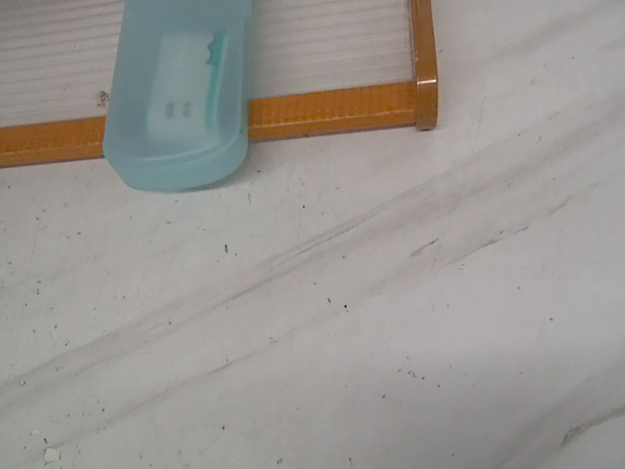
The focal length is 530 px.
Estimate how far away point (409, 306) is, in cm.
25.9
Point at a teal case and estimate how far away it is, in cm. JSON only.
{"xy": [176, 121], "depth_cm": 28.4}
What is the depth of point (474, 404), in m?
0.238
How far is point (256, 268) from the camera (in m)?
0.279
